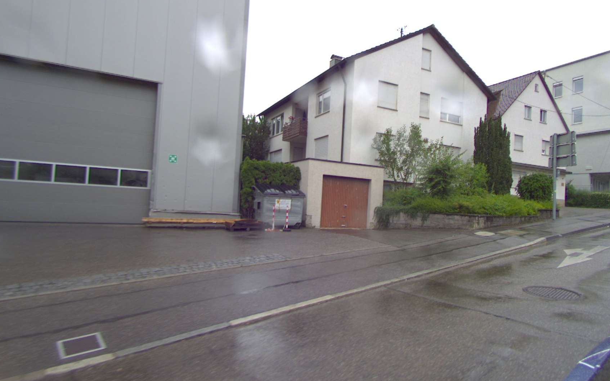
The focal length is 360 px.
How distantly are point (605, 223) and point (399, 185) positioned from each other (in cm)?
932

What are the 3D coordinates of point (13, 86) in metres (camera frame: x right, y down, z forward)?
(-9.32, -3.21, 11.39)

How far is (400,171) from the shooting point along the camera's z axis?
16465 mm

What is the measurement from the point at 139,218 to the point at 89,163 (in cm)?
246

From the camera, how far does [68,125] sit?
39.4ft

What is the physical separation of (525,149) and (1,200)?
116ft

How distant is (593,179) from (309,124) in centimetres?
3317

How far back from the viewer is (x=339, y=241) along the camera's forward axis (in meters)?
9.71

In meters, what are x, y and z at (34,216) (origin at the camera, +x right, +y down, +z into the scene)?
(-8.80, 0.82, 11.60)

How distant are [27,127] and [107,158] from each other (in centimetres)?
244

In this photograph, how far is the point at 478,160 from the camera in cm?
2076

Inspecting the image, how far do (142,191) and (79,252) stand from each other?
603 cm

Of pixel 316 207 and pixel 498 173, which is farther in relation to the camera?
pixel 498 173

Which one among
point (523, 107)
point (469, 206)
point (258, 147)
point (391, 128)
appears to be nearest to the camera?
point (469, 206)

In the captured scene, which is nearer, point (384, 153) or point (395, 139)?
point (384, 153)

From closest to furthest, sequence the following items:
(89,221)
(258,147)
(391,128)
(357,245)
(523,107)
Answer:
(357,245)
(89,221)
(391,128)
(258,147)
(523,107)

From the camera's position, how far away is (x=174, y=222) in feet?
40.9

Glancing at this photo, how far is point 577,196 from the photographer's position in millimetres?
35126

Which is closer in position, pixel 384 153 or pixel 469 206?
pixel 469 206

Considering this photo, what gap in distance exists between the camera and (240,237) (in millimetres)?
10213

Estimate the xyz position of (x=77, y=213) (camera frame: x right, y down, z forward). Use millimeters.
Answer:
(-7727, 759, 12117)

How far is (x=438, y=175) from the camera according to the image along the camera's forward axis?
14472 millimetres

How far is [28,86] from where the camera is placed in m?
11.5
